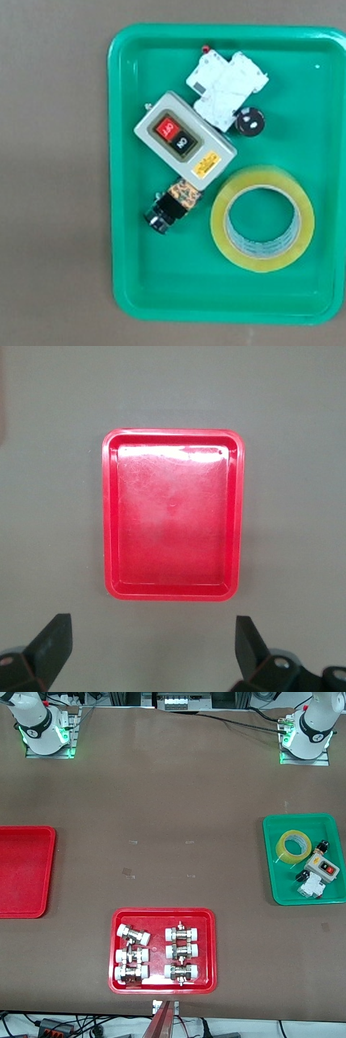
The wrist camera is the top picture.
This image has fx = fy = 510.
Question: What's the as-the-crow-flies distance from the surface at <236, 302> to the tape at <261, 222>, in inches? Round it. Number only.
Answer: 4

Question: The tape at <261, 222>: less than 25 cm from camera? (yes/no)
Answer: No

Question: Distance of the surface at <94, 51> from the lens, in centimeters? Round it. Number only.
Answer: 57

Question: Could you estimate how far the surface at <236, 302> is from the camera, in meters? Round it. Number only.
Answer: 0.59

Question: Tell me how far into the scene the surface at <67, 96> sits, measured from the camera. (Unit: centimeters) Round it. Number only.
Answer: 59

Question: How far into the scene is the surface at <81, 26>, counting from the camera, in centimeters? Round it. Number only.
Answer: 57

